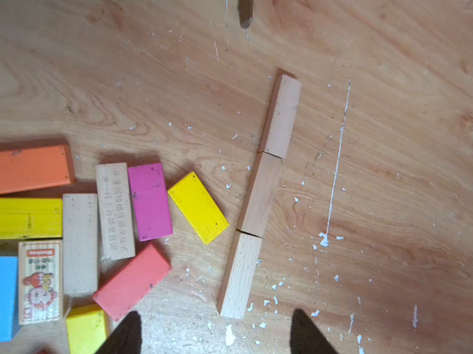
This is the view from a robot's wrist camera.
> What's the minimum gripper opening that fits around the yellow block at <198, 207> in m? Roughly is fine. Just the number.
0.03
